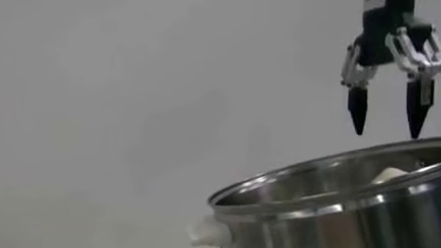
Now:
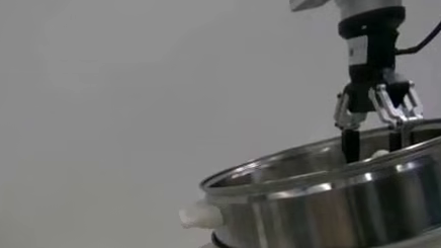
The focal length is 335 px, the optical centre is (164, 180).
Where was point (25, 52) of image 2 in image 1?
[34, 65]
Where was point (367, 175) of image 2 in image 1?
[379, 197]
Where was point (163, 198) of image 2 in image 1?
[169, 211]
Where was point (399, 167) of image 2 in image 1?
[411, 189]
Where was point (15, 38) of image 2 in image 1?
[24, 52]
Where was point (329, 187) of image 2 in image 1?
[340, 209]
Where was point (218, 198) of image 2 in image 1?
[227, 216]
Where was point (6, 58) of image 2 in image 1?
[15, 71]
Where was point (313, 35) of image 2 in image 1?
[320, 49]
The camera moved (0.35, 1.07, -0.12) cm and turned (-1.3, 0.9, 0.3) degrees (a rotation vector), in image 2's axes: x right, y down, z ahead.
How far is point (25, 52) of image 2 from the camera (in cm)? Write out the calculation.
In image 1: (34, 65)
Lens distortion: small
With the camera's turn undone = (34, 65) rotated by (1.3, -0.9, -0.3) degrees = (26, 56)
Disparity in y = 56 − 52 = 4 px, too small to triangulate
Depth by eye ≈ 69.6 cm
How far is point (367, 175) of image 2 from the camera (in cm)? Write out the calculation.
In image 1: (379, 197)
Lens distortion: small
With the camera's turn undone = (379, 197) rotated by (1.3, -0.9, -0.3) degrees = (372, 188)
Disparity in y = 188 − 175 = 13 px
Pixels from centre = 188 − 180 = 8 px
Depth = (focal length × move down − pixels from centre × move ahead) / disparity = (335 × 1.07 − 8 × (-0.12)) / 13 = (358.45 − (-0.96)) / 13 = 359.41 / 13 = 27.6 cm
